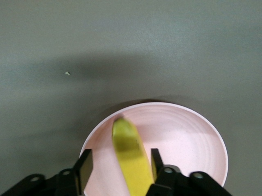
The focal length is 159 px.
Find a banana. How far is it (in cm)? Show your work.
Pixel: (131, 156)
Edge pixels: (118, 161), (145, 152)
Apparent size = sqrt((145 - 118)**2 + (161 - 152)**2) = 28 px
True size ~ 3.4 cm
Distance from the camera = focal length * true size / apparent size = 159 * 3.4 / 28 = 19.3 cm
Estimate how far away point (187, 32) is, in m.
0.189
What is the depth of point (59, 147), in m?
0.222
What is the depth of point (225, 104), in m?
0.211
